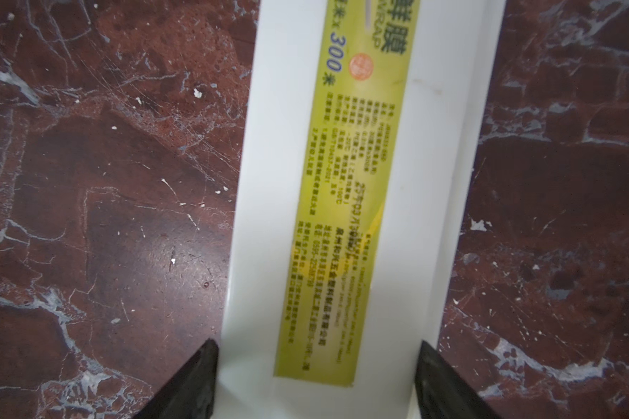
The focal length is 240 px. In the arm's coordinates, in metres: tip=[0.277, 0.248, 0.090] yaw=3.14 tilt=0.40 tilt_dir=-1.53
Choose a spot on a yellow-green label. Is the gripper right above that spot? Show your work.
Yellow-green label: at (367, 45)
Where the gripper would land: (315, 349)
Offset right in the image ≈ 0.017 m
Offset up in the image ≈ 0.103 m
Image right, in the arm's axes = (cos(yaw), sin(yaw)) = (cos(3.14), sin(3.14)) = (-1.000, 0.002)
Image up, in the arm's axes = (-sin(yaw), cos(yaw)) = (-0.002, -1.000)
Move = offset right × image right + offset up × image up = 0.017 × (-1.000, 0.002) + 0.103 × (-0.002, -1.000) = (-0.017, -0.103) m
Target = tip + move = (0.277, 0.248) + (-0.017, -0.103) = (0.260, 0.145) m
Distance to move = √((-0.017)² + (-0.103)²) = 0.104 m
Lined up (within 0.02 m)? 0.104 ≥ 0.02, so no
